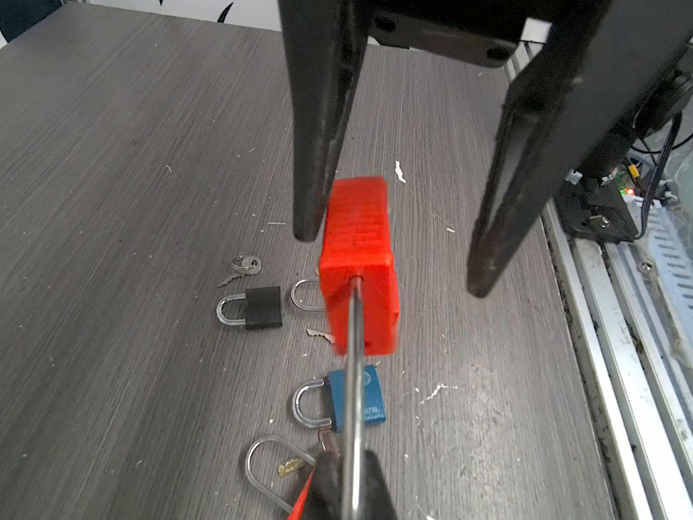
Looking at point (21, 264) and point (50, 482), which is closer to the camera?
point (50, 482)

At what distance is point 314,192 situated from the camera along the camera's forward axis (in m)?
0.099

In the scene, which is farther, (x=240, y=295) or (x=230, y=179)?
(x=230, y=179)

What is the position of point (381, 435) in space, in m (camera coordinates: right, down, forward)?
(0.024, 0.113, 0.251)

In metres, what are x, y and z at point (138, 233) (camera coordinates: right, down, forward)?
(-0.191, -0.023, 0.337)

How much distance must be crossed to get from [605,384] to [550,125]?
11.00 inches

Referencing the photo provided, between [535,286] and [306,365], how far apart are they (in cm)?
21.5

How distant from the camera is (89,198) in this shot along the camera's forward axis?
1.172 feet

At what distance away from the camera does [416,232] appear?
0.363 metres

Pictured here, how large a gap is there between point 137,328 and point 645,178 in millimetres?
548

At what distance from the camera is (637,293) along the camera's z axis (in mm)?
335

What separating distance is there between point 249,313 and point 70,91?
0.399 metres

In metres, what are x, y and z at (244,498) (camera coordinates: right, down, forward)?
(-0.063, 0.137, 0.224)

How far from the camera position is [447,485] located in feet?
0.776

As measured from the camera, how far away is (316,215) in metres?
0.103

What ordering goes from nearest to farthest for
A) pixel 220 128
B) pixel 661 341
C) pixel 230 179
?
pixel 661 341, pixel 230 179, pixel 220 128

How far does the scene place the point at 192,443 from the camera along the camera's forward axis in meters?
0.239

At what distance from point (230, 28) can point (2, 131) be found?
344 mm

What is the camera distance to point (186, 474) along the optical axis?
0.751 feet

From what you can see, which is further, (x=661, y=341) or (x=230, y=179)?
(x=230, y=179)

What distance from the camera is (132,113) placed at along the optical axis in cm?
44.2

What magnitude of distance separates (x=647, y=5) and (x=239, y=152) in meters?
0.390

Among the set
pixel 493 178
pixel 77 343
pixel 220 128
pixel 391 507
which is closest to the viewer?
pixel 391 507
